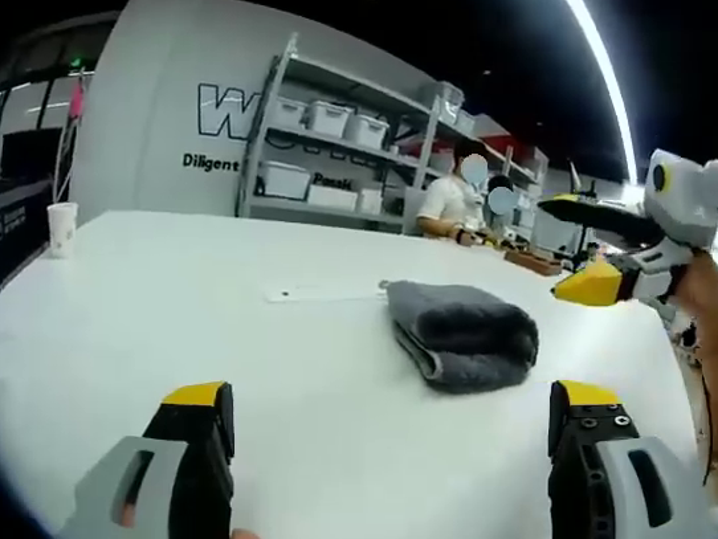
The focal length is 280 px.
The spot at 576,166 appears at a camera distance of 4.380 meters.
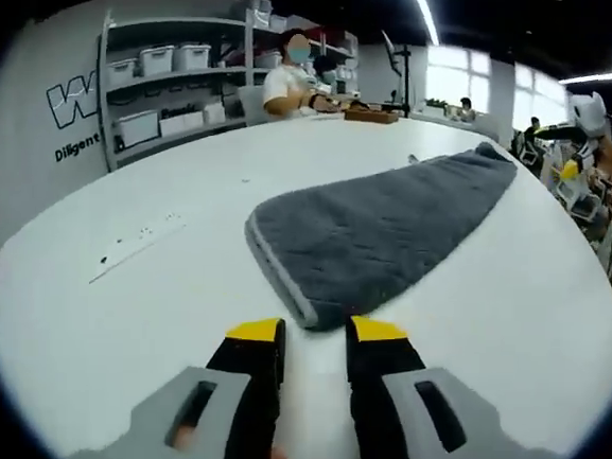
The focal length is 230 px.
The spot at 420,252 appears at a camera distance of 0.163 meters.
